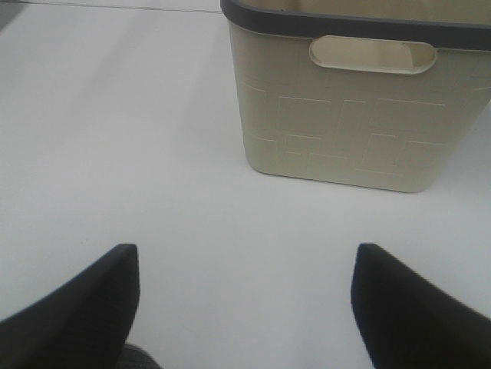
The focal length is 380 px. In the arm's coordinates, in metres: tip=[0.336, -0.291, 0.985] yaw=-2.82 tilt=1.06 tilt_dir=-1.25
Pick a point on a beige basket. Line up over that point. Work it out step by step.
Beige basket: pixel (345, 137)
Spot straight below the gripper: below the picture
Gap right in the picture ~ 0.102 m
Gap up in the picture ~ 0.209 m
Picture right, in the arm's axes = (cos(yaw), sin(yaw)) = (cos(-2.82), sin(-2.82)) = (-0.949, -0.316)
Picture up, in the arm's axes = (-sin(yaw), cos(yaw)) = (0.316, -0.949)
Move = gap right * picture right + gap up * picture up = 0.102 * (-0.949, -0.316) + 0.209 * (0.316, -0.949) = (-0.031, -0.231) m
New position = tip + move = (0.336, -0.291) + (-0.031, -0.231) = (0.305, -0.522) m
Distance to move = sqrt((-0.031)**2 + (-0.231)**2) = 0.233 m
Lined up before the move (within 0.02 m)? 0.233 >= 0.02, so no
